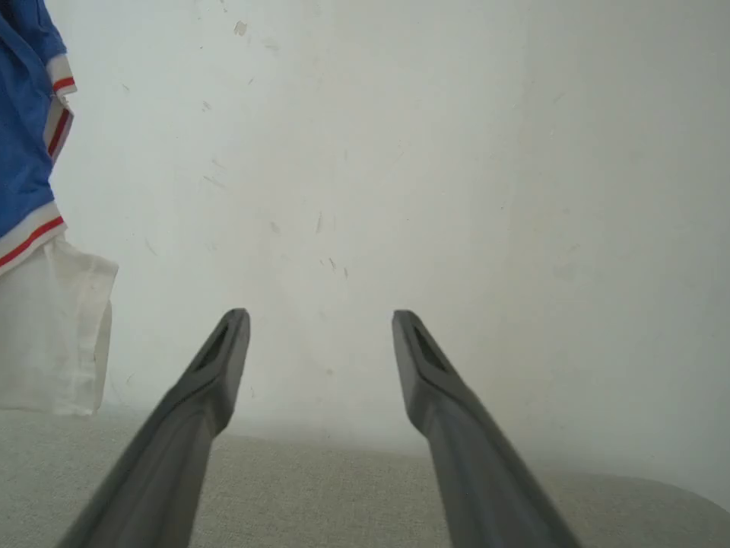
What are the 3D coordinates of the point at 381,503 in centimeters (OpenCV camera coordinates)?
(1.4, 20.8, 34.3)

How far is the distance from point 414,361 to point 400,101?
40.3cm

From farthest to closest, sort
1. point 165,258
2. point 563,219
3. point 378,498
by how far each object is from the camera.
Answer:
point 165,258 → point 563,219 → point 378,498

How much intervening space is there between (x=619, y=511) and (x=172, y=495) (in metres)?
0.433

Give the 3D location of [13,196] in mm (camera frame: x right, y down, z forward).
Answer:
(-214, -47, 201)

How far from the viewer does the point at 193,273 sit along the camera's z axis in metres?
0.522

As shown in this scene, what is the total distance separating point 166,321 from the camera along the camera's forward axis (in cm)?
55.0

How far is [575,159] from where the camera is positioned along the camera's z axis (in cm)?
42.5

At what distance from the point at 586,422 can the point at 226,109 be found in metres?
0.598

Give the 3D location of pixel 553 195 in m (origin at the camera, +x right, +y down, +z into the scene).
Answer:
(0.205, -0.086, 0.436)

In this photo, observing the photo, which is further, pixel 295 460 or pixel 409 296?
pixel 409 296

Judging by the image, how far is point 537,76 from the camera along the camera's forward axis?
0.412 m

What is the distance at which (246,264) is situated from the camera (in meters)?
0.505

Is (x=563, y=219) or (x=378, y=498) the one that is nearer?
(x=378, y=498)

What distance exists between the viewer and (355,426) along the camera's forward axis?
1.767ft

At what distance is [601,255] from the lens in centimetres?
44.5

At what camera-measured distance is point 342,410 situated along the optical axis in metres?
0.536

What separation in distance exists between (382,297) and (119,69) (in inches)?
18.42

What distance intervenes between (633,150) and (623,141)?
15mm

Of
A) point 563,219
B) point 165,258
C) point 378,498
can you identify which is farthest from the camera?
point 165,258

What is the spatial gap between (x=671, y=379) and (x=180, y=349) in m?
0.651

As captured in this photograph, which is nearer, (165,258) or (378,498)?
(378,498)

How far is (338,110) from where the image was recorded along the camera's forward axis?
442mm
